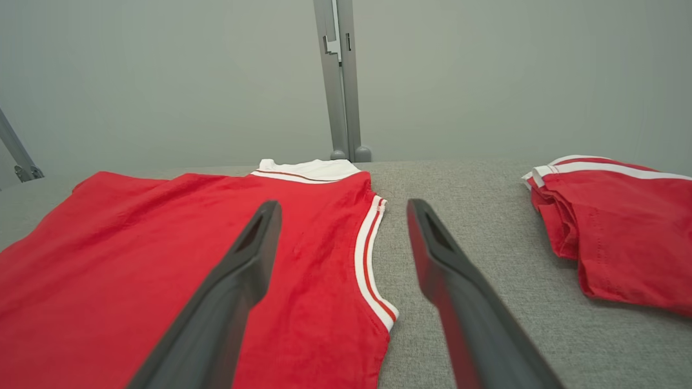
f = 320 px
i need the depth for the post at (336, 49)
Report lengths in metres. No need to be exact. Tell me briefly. About 0.65 m.
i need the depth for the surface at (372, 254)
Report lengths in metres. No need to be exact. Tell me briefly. About 0.28 m.
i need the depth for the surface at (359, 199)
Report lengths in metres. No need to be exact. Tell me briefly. About 0.35 m.
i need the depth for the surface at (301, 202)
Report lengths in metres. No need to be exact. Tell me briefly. About 0.35 m.
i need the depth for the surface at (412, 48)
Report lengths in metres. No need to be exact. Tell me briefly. About 0.64 m.
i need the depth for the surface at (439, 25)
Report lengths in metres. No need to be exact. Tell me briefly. About 0.61 m.
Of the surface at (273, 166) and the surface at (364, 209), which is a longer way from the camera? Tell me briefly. It's the surface at (273, 166).
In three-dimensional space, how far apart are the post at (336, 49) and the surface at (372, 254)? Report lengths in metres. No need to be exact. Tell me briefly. 0.52 m
